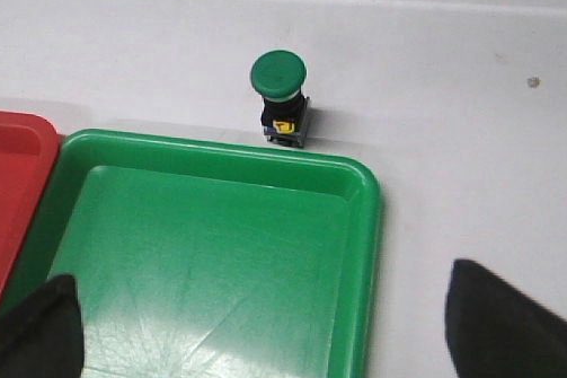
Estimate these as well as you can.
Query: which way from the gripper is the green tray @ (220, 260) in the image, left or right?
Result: Left.
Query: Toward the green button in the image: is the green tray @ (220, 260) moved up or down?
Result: Up.
